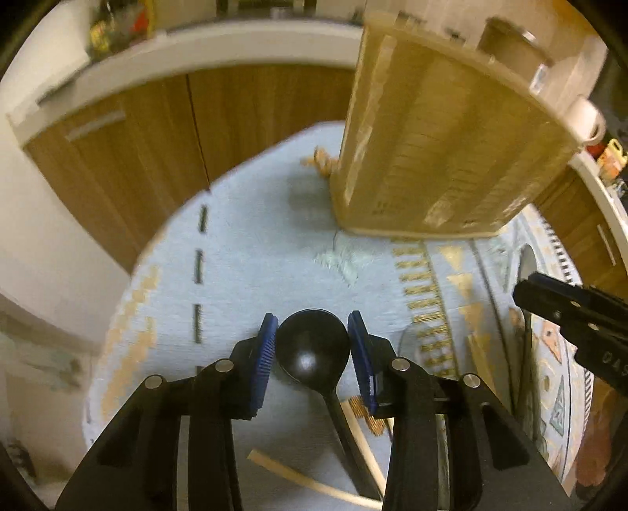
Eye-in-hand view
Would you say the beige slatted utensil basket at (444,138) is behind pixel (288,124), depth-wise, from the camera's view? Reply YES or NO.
NO.
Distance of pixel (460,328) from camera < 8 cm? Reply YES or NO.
NO.
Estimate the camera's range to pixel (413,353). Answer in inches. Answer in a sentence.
From the lens, pixel (413,353) is about 5.6 in away.
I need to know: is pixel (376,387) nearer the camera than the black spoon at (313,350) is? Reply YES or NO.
YES.
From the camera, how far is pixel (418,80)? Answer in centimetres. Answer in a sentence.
From where the picture was taken, pixel (418,80) is about 7.0 cm away.
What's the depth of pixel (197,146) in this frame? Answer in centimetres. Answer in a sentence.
The range from the camera to pixel (197,146) is 32.2 cm.
